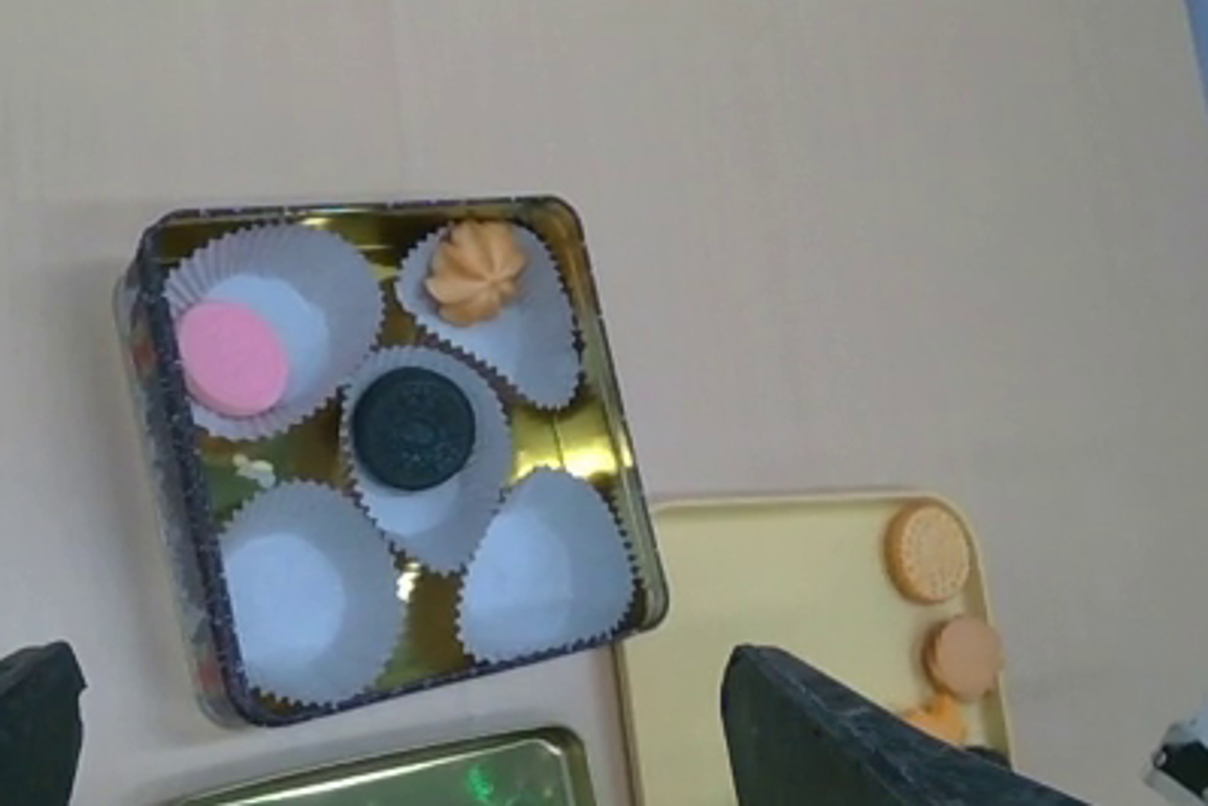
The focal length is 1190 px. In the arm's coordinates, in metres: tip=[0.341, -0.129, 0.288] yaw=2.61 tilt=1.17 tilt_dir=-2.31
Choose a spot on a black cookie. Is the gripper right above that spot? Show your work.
Black cookie: pixel (413, 425)
Spot straight below the gripper: (64, 763)
Offset right in the image ≈ 0.111 m
Offset up in the image ≈ 0.123 m
Image right, in the arm's axes = (cos(yaw), sin(yaw)) = (cos(2.61), sin(2.61)) = (-0.862, 0.507)
Image up, in the arm's axes = (-sin(yaw), cos(yaw)) = (-0.507, -0.862)
Move = offset right · image right + offset up · image up = 0.111 · (-0.862, 0.507) + 0.123 · (-0.507, -0.862) = (-0.158, -0.050) m
Goal = tip + move = (0.341, -0.129) + (-0.158, -0.050) = (0.183, -0.179) m
Distance to move = √((-0.158)² + (-0.050)²) = 0.166 m
Lined up (within 0.02 m)? 0.166 ≥ 0.02, so no
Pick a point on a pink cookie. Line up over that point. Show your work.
Pink cookie: pixel (228, 356)
Spot straight below the gripper: (64, 763)
Offset right in the image ≈ 0.042 m
Offset up in the image ≈ 0.140 m
Image right, in the arm's axes = (cos(yaw), sin(yaw)) = (cos(2.61), sin(2.61)) = (-0.862, 0.507)
Image up, in the arm's axes = (-sin(yaw), cos(yaw)) = (-0.507, -0.862)
Move = offset right · image right + offset up · image up = 0.042 · (-0.862, 0.507) + 0.140 · (-0.507, -0.862) = (-0.107, -0.099) m
Goal = tip + move = (0.341, -0.129) + (-0.107, -0.099) = (0.234, -0.228) m
Distance to move = √((-0.107)² + (-0.099)²) = 0.146 m
Lined up before the move (within 0.02 m)? 0.146 ≥ 0.02, so no
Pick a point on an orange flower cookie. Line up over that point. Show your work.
Orange flower cookie: pixel (482, 268)
Spot straight below the gripper: (64, 763)
Offset right in the image ≈ 0.137 m
Offset up in the image ≈ 0.189 m
Image right, in the arm's axes = (cos(yaw), sin(yaw)) = (cos(2.61), sin(2.61)) = (-0.862, 0.507)
Image up, in the arm's axes = (-sin(yaw), cos(yaw)) = (-0.507, -0.862)
Move = offset right · image right + offset up · image up = 0.137 · (-0.862, 0.507) + 0.189 · (-0.507, -0.862) = (-0.214, -0.093) m
Goal = tip + move = (0.341, -0.129) + (-0.214, -0.093) = (0.127, -0.222) m
Distance to move = √((-0.214)² + (-0.093)²) = 0.233 m
Lined up before the move (within 0.02 m)? 0.233 ≥ 0.02, so no
